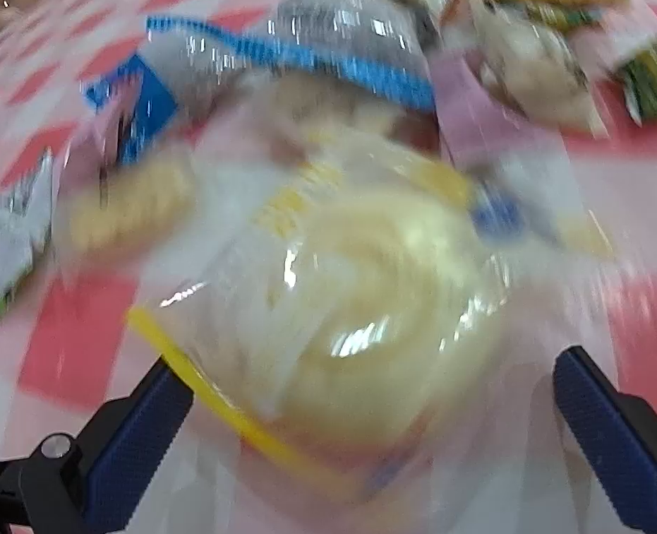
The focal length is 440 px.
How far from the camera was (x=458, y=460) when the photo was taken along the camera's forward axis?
0.346 feet

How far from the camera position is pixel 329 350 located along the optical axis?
9.3 cm

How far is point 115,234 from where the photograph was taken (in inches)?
6.29

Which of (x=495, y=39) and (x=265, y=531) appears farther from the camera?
(x=495, y=39)

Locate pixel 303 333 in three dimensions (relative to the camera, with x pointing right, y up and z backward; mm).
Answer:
(-6, -15, -95)

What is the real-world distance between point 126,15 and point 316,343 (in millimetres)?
426

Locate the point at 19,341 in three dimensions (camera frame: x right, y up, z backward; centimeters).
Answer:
(-14.1, -3.6, -15.9)

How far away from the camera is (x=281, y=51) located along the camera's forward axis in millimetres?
153

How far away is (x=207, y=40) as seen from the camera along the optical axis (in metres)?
0.198

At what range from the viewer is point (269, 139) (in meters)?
0.189

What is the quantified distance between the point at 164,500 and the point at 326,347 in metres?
0.079

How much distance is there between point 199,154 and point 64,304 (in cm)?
9.3

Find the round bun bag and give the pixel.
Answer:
[376,310]

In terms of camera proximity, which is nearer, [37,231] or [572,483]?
[572,483]

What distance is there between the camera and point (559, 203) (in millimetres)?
140

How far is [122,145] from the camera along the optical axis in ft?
0.551

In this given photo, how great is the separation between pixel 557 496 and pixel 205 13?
0.372m

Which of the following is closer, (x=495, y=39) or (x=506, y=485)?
(x=506, y=485)
